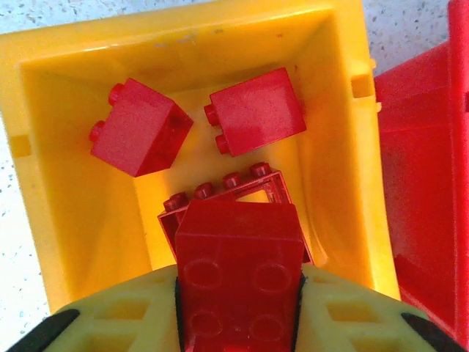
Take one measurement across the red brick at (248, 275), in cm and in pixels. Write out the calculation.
Physical size ~ 3.0 cm
Opposite edges: (179, 275), (300, 275)
Size in pixels = 300 - 179 = 121 px
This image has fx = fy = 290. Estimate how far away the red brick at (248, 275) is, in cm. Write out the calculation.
Distance = focal length * physical size / size in pixels = 290 * 3.0 / 121 = 7.2 cm
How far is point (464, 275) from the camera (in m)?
0.10
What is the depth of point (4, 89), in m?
0.09
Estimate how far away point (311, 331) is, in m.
0.06
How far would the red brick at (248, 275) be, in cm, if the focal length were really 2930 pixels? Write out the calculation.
Distance = focal length * physical size / size in pixels = 2930 * 3.0 / 121 = 72.6 cm
